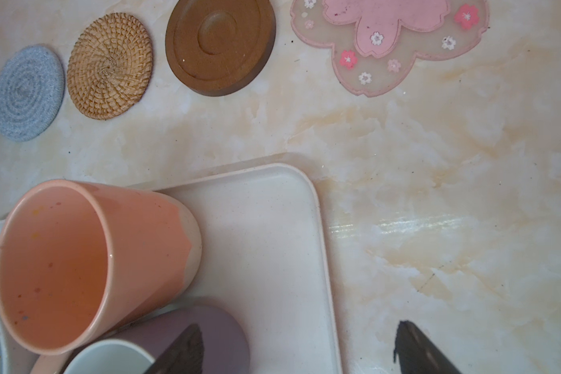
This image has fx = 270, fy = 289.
Rotating the image by a half turn, which half holds the grey-blue coaster at (x=28, y=90), right or left? right
On which side should I place a label so it sits over the grey-blue coaster at (x=28, y=90), left or right? left
